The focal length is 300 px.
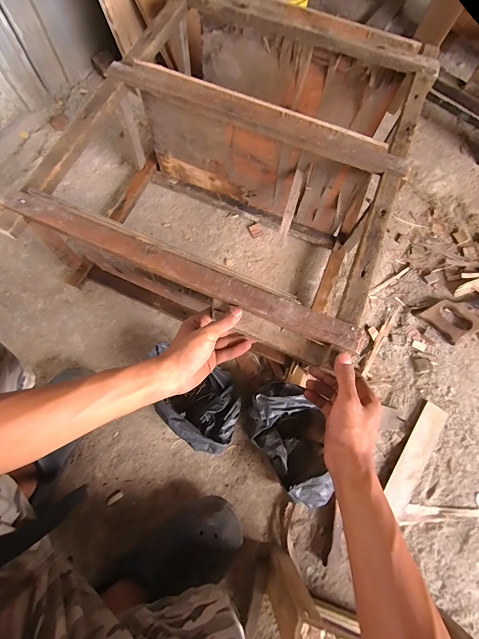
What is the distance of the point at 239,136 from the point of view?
0.554 metres

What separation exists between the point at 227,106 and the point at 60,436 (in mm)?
538

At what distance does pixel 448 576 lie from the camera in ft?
1.905

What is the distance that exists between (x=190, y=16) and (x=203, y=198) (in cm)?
50.0

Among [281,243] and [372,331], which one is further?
[372,331]

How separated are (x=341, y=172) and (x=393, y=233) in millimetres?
293

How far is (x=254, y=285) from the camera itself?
0.404 meters

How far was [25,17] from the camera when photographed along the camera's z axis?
26.44 inches

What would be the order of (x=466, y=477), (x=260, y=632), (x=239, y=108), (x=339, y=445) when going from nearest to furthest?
1. (x=339, y=445)
2. (x=239, y=108)
3. (x=260, y=632)
4. (x=466, y=477)

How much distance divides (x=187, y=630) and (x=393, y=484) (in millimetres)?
439

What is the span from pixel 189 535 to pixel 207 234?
601 millimetres

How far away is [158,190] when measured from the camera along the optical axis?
74.5 centimetres

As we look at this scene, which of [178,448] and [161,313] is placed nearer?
[178,448]

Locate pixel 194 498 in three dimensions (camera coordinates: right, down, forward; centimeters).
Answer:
(-8.5, 32.9, 56.9)

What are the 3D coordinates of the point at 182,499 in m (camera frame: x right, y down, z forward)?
(-0.107, 0.332, 0.569)

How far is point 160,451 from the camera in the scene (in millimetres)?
591

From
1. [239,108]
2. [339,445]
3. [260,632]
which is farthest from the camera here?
[260,632]

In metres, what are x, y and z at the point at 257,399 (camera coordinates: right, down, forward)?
(0.030, 0.137, 0.528)

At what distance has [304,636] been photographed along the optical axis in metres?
0.363

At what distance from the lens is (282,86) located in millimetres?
693

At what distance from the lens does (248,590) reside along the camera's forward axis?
20.99 inches

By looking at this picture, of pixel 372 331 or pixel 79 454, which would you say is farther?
pixel 372 331

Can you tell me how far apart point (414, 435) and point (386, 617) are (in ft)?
1.451
